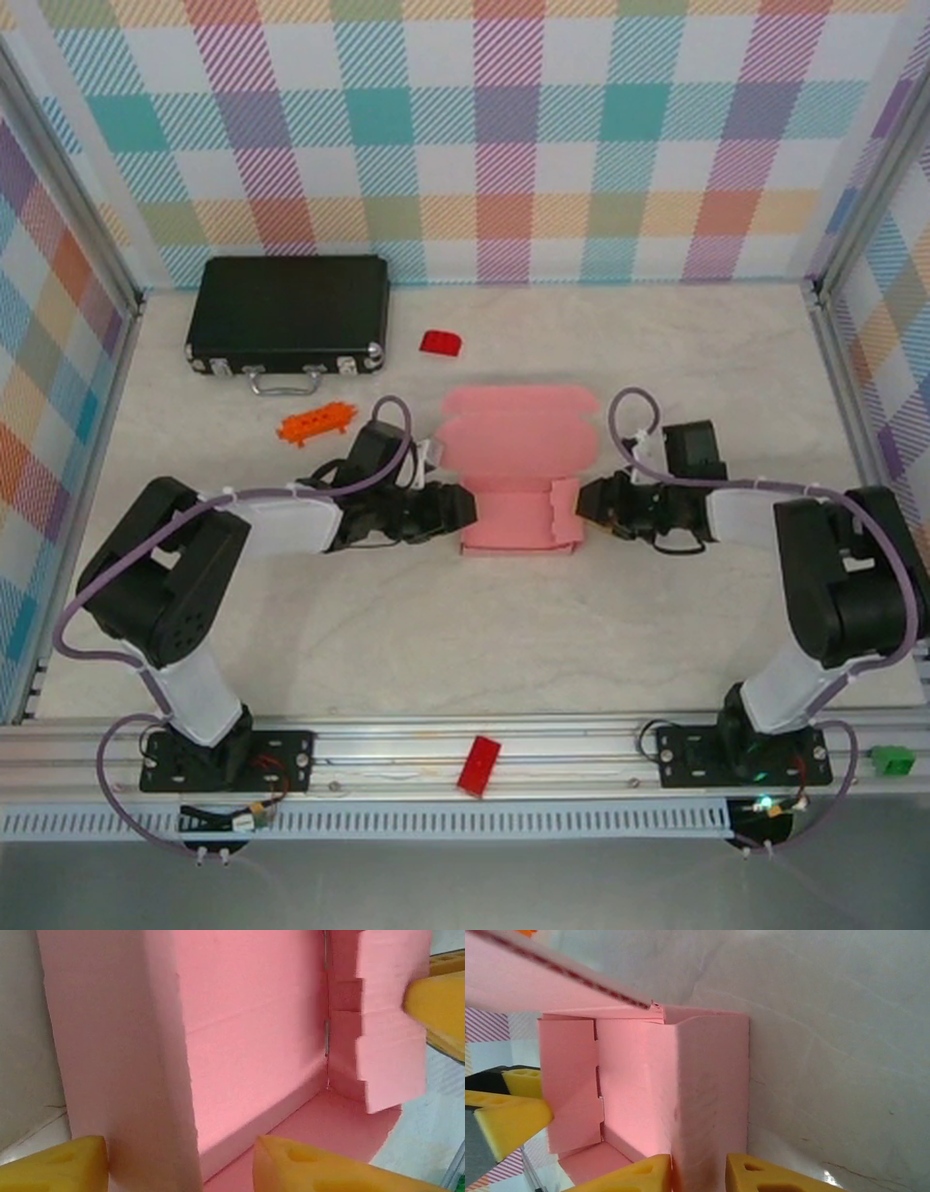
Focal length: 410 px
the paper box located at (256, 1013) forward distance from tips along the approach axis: 73 millimetres
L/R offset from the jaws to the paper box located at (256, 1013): right by 30 millimetres
